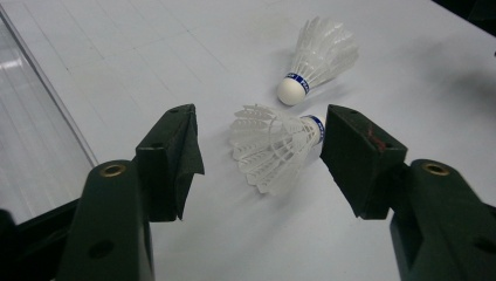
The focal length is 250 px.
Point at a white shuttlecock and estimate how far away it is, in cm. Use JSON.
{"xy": [273, 162], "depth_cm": 20.2}
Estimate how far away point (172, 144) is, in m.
0.082
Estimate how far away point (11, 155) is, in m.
0.170
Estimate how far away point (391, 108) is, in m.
0.264
